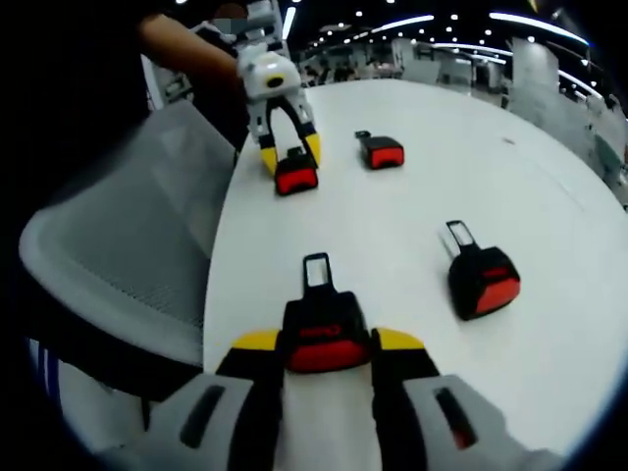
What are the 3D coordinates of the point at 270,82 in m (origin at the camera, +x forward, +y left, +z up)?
(0.211, 0.067, 0.209)

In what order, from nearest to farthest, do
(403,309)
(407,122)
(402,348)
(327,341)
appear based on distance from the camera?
1. (402,348)
2. (327,341)
3. (403,309)
4. (407,122)

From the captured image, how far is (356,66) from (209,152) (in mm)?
5458

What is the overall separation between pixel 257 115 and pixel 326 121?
26.4 centimetres

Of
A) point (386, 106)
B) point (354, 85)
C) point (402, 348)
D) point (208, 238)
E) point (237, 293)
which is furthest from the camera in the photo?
point (354, 85)

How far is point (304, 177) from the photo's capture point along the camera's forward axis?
23.3cm

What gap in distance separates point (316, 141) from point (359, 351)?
0.268 metres

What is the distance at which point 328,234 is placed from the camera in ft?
0.624

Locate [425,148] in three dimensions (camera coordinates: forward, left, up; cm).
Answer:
(28.6, -17.2, 15.0)

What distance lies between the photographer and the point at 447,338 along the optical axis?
0.107 metres

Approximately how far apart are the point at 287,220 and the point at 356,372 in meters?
0.159

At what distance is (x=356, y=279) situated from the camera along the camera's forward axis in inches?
6.02

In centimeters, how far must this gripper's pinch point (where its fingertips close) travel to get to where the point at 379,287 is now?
5.1

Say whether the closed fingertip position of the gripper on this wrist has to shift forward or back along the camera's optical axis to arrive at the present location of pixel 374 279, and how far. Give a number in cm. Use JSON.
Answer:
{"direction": "forward", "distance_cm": 2.4}

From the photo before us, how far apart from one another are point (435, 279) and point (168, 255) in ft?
0.778

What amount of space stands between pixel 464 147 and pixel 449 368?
0.359 m

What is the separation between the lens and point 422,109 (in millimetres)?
472

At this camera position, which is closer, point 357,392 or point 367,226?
point 357,392

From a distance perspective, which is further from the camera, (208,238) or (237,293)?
(208,238)

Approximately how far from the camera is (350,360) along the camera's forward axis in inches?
3.93

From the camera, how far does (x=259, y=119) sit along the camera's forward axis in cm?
25.7

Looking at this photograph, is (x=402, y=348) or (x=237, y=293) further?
(x=237, y=293)

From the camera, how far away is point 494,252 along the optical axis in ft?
0.362

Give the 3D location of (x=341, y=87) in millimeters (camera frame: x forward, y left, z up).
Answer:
(1012, -129, 930)

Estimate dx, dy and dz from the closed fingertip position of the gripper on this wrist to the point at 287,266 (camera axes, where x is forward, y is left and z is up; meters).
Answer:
(0.047, 0.033, 0.039)

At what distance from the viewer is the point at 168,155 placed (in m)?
0.213

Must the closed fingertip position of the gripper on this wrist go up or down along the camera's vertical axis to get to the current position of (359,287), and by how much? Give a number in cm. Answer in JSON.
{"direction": "up", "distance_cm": 2.7}
